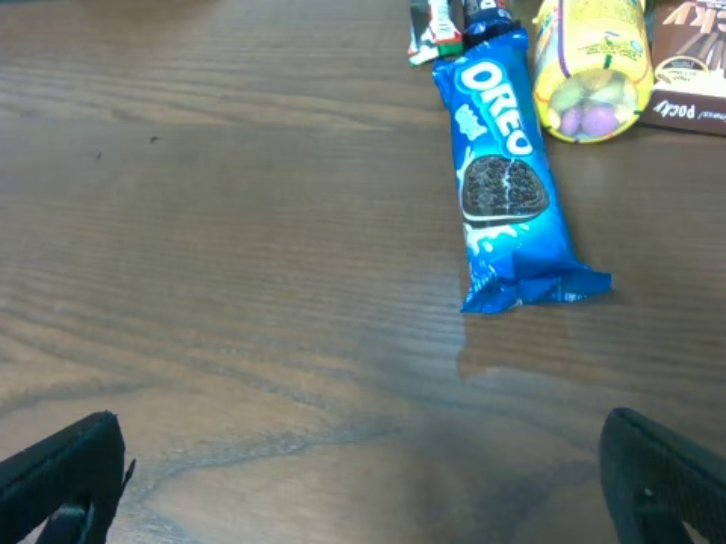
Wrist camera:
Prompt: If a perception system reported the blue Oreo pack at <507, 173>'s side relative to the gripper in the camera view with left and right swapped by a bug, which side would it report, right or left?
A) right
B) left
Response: B

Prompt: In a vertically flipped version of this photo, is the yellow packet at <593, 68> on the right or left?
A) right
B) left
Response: A

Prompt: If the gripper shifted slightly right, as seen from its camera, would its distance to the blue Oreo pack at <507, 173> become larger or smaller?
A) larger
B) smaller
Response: B

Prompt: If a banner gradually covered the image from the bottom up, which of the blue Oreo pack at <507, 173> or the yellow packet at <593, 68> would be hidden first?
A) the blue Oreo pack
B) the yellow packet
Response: A

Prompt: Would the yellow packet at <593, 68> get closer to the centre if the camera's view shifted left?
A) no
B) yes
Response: A

